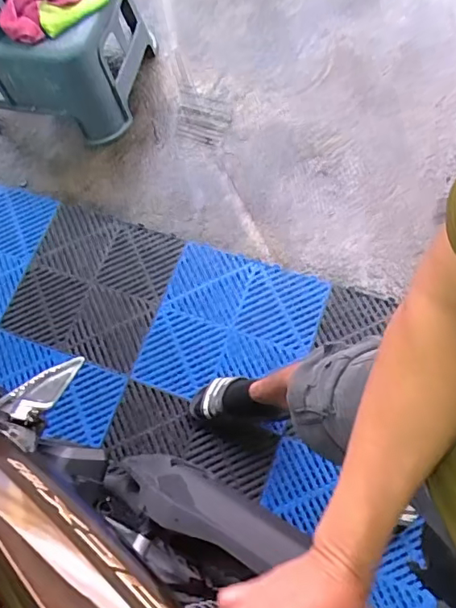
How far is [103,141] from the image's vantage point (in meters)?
1.504

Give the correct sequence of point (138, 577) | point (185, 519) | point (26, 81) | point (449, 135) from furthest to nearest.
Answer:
point (449, 135)
point (26, 81)
point (185, 519)
point (138, 577)

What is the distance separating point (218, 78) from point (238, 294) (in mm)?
698

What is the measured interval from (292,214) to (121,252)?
1.588ft

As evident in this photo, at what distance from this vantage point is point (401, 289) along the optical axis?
1354mm

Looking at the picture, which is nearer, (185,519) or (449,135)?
(185,519)

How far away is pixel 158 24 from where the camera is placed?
151.3 centimetres

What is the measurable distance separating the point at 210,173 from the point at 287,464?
31.72 inches

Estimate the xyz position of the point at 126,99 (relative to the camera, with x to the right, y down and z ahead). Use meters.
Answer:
(-0.291, -0.588, 1.477)

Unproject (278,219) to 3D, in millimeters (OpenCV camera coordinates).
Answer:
(139, -234, 1444)

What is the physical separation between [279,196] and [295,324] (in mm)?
379

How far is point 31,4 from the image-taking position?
115.2cm

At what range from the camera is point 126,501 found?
0.948 metres

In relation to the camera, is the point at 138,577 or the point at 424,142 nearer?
the point at 138,577

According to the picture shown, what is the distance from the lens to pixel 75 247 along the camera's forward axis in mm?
1409

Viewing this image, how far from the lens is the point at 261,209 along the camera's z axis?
4.773ft

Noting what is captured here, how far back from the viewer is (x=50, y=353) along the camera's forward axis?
1333 millimetres

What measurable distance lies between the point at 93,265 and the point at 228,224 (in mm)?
384

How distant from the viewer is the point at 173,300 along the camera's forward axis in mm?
1365

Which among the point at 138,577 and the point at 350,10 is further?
the point at 350,10

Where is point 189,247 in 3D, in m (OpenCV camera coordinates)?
(-0.103, -0.154, 1.398)

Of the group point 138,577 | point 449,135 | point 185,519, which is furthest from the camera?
point 449,135

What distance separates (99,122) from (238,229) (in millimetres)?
497
